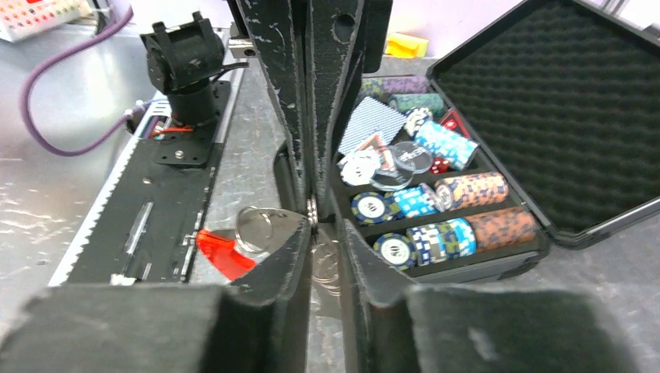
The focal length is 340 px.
I'm trying to figure out how much farther back the surface at (128, 101) is than the surface at (332, 116). Any idea, in mm?
Answer:
approximately 399 mm
is the surface at (541, 298) nearer to camera compared to the surface at (157, 102)
(yes/no)
Answer:
yes
For this image, determine the depth of the surface at (274, 50). Report lengths in mm.
Answer:
approximately 120 mm
Need depth of the surface at (626, 297) from the camera. Report lengths in mm.
Answer:
approximately 361 mm
How far away from the viewer does the surface at (419, 66) sit, in mm?
Answer:
approximately 657 mm
Taking depth into account, what's the distance between the surface at (274, 50) and the surface at (541, 298), in mm?
Answer:
approximately 112 mm
